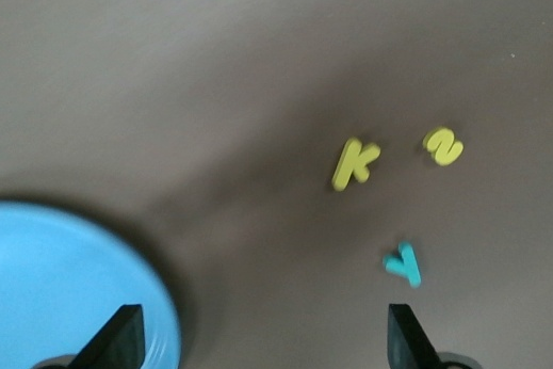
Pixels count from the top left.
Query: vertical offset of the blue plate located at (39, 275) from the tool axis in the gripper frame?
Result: down: 1.0 in
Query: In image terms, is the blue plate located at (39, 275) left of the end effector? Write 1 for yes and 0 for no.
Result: 1
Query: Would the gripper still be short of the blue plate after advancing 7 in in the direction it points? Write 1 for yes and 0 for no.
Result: 0
